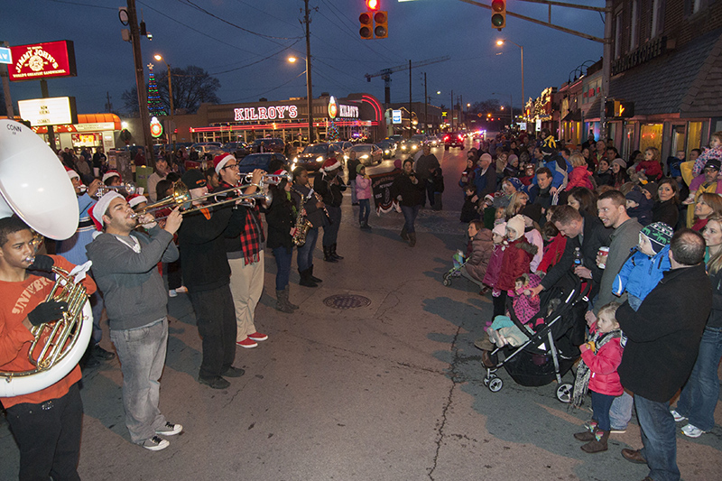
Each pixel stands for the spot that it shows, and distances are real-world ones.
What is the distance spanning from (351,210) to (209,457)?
38.5ft

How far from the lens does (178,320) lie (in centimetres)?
658

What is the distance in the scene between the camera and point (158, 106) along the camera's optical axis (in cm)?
6631

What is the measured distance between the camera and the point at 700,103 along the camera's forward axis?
11.0 metres

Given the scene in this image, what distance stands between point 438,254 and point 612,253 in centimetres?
559

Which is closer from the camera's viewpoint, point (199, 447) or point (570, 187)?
point (199, 447)

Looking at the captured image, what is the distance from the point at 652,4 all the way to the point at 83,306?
63.0 ft

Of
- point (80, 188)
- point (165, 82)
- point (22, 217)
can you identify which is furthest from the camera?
point (165, 82)

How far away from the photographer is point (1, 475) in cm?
362

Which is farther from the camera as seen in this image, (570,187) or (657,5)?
(657,5)

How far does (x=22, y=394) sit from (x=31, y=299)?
1.84 feet

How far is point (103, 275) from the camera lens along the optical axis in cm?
352

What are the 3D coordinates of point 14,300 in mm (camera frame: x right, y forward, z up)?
(-2056, 2803, -359)

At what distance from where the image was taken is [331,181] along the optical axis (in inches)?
362

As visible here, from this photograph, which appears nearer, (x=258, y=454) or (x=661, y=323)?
(x=661, y=323)

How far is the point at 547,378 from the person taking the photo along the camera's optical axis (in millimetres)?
4527

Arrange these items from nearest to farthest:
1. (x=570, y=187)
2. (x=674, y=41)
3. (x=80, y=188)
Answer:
(x=80, y=188) → (x=570, y=187) → (x=674, y=41)

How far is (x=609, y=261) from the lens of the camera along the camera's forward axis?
13.9 feet

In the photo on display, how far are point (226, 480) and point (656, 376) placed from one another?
3.12m

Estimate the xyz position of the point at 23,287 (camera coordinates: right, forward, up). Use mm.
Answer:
(-2065, 2891, -288)

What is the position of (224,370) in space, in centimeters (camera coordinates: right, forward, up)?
(-144, 496, -137)

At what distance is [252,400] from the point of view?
180 inches

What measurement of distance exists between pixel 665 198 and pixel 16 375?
7574 millimetres
